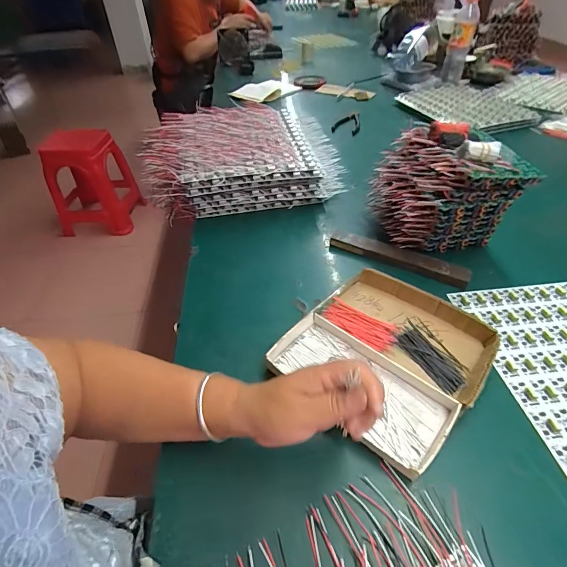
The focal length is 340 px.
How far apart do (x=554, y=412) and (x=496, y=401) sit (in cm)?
5.2

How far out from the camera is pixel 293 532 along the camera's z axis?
0.916 ft

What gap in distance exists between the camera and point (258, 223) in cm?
61.9

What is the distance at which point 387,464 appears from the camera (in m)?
0.317

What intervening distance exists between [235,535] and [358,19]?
9.408 ft

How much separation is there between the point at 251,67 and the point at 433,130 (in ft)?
3.543

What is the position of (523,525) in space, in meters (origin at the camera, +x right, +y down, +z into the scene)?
(0.200, 0.203, 0.286)

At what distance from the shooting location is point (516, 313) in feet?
1.489

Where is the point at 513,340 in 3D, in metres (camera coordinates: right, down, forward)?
(0.273, 0.069, 0.420)

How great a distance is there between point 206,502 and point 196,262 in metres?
0.337

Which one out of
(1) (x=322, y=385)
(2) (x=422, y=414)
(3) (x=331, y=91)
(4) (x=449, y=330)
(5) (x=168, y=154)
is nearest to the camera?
(1) (x=322, y=385)

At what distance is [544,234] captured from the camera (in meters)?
0.627

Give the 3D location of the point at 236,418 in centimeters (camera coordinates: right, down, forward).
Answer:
(-4.0, 11.2, 27.5)

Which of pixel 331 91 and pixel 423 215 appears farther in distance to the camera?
pixel 331 91

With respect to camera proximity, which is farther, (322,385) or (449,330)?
(449,330)

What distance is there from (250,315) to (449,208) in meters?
0.298

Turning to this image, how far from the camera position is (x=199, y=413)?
289 mm

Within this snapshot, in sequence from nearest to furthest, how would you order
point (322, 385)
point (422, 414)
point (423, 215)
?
point (322, 385) < point (422, 414) < point (423, 215)

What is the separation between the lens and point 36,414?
7.49 inches

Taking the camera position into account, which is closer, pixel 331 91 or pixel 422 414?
pixel 422 414

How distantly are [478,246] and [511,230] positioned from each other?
16.1 cm

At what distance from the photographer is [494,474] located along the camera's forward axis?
315 mm

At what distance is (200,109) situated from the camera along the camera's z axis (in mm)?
764
